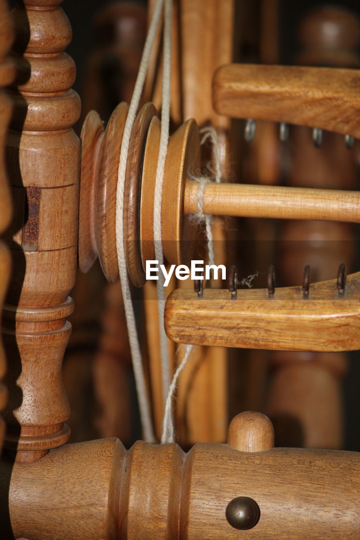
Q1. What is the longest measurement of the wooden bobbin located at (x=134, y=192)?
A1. roughly 8.9 centimeters

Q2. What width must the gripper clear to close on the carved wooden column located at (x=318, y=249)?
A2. roughly 5.7 centimeters

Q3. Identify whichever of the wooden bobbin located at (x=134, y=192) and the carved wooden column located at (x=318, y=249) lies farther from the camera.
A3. the carved wooden column

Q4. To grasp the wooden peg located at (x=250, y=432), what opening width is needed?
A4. roughly 2.2 centimeters

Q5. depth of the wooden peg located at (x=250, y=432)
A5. roughly 47.9 centimeters

